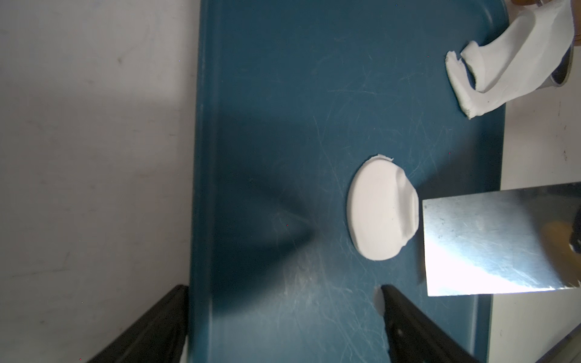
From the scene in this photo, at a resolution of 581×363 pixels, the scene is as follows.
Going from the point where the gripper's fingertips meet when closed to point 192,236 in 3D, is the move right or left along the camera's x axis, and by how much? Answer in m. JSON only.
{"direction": "left", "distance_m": 0.042}

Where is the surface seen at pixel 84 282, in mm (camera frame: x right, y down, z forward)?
(-85, 41, 85)

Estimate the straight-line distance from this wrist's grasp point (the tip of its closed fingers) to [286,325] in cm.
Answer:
3.6

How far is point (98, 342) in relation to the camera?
8.8 centimetres

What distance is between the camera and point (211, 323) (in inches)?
3.93

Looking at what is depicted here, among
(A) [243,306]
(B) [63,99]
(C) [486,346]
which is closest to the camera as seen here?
(B) [63,99]

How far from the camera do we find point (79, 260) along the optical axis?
0.084m

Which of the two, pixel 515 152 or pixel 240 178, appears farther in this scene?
pixel 515 152

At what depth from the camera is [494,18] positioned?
7.60 inches

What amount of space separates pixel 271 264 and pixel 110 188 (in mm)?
82

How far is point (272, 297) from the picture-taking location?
0.368 ft

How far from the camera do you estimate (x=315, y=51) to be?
11.7 cm

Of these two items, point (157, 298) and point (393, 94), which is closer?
point (157, 298)

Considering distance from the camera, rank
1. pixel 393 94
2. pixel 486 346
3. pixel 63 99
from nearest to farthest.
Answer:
pixel 63 99
pixel 393 94
pixel 486 346

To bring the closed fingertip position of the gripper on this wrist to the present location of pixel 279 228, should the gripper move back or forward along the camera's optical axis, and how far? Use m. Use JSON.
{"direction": "forward", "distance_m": 0.017}

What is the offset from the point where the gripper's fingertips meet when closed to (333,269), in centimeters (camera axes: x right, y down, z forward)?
(3.0, 0.4, 3.3)

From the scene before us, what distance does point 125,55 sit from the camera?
8.7 centimetres

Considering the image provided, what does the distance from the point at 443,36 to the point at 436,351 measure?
20.3cm

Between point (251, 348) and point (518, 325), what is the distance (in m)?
0.358

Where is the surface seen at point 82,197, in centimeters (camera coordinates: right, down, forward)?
(-8.4, 0.8, 8.4)

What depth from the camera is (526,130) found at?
247 millimetres

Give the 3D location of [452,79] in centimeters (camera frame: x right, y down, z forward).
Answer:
(13.6, -7.5, 16.7)

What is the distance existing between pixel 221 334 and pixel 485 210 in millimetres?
193

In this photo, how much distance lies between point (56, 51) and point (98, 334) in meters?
0.109

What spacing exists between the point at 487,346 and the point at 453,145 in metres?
0.190

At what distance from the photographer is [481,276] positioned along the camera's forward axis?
0.472ft

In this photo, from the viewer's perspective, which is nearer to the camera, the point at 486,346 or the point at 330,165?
the point at 330,165
